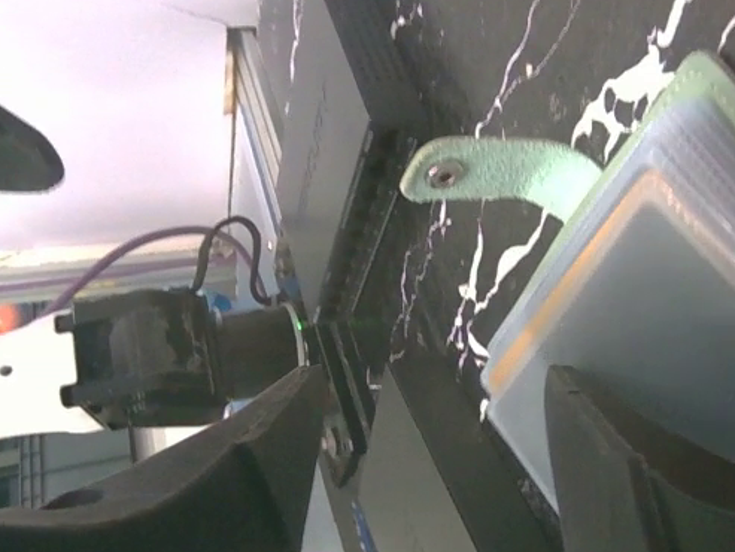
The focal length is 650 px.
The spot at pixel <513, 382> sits 0.164 m from the camera.
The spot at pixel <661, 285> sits 0.116 m from the camera.
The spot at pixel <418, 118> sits 0.259 m from the camera.
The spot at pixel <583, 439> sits 0.107 m from the camera.
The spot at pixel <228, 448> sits 0.096 m from the camera.
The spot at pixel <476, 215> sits 0.232 m from the camera.
